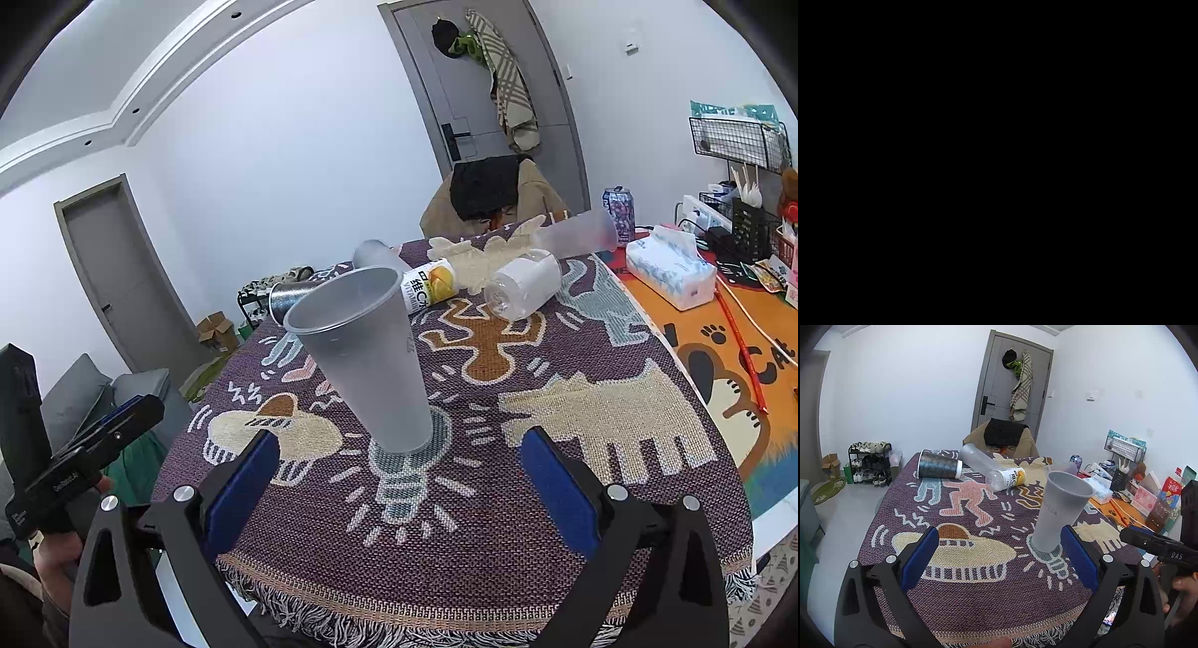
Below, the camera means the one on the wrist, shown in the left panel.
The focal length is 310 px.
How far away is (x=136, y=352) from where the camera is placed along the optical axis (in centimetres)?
190.4

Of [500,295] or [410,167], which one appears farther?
[410,167]

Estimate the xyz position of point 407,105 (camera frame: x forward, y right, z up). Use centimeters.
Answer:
(138.3, 5.2, 136.5)

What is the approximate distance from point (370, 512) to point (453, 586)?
9.3 centimetres

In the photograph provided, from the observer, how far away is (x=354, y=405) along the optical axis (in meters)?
0.223

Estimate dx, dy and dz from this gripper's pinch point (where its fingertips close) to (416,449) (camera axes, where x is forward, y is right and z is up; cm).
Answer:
(12.8, 1.4, -5.8)

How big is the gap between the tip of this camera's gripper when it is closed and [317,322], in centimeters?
12.8

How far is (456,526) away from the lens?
0.191m

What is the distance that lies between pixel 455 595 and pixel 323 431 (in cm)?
21.7

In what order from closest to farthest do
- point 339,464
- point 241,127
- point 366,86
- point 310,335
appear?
point 310,335 < point 339,464 < point 366,86 < point 241,127

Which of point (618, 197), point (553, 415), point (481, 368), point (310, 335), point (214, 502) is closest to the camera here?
point (214, 502)

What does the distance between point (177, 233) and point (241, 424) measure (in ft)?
8.688

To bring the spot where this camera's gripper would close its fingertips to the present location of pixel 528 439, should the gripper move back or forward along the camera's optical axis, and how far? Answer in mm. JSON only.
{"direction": "back", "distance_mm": 20}

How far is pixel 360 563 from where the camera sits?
0.601 feet

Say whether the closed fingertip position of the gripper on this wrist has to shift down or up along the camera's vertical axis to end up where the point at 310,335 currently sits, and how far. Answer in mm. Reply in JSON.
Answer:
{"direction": "up", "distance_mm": 40}

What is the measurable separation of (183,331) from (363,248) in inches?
104.65

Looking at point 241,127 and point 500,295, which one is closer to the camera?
point 500,295

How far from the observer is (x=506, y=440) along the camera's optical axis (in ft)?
0.780

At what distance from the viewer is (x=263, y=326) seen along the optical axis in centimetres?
59.3

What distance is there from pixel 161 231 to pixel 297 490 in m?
2.980

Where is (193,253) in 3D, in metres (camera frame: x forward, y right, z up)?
(2.155, -1.791, 0.771)

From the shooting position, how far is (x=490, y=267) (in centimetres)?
52.3

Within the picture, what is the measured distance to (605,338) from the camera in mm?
288

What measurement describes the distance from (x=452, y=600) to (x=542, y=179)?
104.4 centimetres

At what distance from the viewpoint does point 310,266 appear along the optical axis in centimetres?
210.0

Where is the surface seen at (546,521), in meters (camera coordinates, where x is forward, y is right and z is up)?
(0.168, 0.103, -0.125)

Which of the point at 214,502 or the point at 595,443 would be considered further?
the point at 595,443
